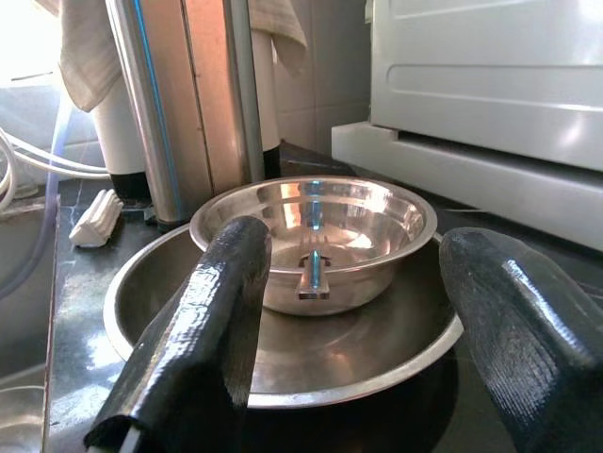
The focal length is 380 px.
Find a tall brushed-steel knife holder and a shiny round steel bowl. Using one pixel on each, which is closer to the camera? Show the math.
Tall brushed-steel knife holder: at (185, 51), depth ≈ 30.3 cm
Shiny round steel bowl: at (342, 231), depth ≈ 26.7 cm
Depths: 26.7 < 30.3
Closer to the camera: shiny round steel bowl
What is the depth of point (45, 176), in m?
0.481
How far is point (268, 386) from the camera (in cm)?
17.8
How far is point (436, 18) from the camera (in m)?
0.396
